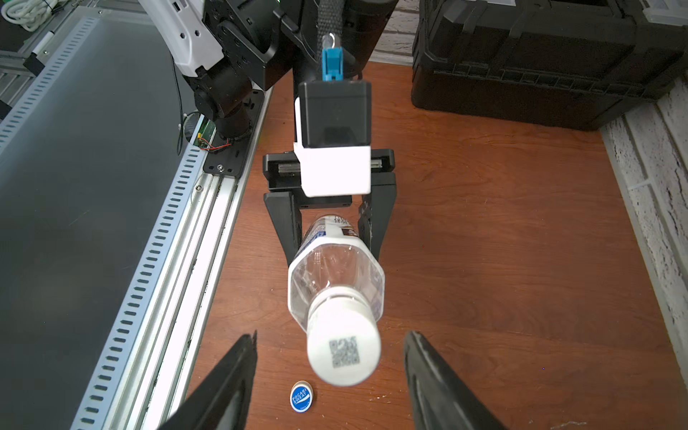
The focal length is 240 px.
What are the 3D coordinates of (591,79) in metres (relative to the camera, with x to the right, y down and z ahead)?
(0.434, -0.205, 0.401)

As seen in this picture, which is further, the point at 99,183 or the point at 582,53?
the point at 99,183

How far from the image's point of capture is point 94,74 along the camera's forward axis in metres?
0.518

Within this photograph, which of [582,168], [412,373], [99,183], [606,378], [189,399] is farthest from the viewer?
[582,168]

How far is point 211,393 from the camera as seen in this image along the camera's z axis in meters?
0.067

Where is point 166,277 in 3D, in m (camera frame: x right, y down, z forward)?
(-0.263, 0.098, 0.383)

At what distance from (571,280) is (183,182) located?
0.684m

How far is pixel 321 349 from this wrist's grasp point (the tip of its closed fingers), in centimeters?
0.9

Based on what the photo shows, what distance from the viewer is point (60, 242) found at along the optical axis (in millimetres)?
397

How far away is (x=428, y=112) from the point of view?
50.9cm

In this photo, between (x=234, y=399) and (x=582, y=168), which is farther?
(x=582, y=168)

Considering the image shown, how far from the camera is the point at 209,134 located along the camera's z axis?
468mm

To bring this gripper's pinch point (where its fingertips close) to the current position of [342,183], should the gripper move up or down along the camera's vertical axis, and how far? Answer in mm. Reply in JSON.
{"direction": "up", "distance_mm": 62}

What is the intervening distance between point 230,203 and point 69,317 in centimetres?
27.7

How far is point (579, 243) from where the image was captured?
0.420 m

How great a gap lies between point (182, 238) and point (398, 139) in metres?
0.431

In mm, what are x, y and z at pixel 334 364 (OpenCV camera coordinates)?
(1, 52, 88)

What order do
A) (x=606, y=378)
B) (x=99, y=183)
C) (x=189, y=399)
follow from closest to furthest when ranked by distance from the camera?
(x=189, y=399) < (x=606, y=378) < (x=99, y=183)

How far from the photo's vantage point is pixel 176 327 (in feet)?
1.185

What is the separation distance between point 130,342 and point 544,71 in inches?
30.11

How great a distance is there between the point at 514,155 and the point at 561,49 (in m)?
0.166

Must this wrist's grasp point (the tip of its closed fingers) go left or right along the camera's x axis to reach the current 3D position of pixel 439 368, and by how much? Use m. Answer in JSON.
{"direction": "right", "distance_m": 0.032}

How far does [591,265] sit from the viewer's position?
0.407 m

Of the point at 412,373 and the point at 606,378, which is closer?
the point at 412,373

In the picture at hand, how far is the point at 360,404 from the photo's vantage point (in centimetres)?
33.0

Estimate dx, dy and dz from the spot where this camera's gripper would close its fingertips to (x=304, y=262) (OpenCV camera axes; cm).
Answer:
(-1.5, -2.6, 2.9)

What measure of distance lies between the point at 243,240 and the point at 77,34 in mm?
635
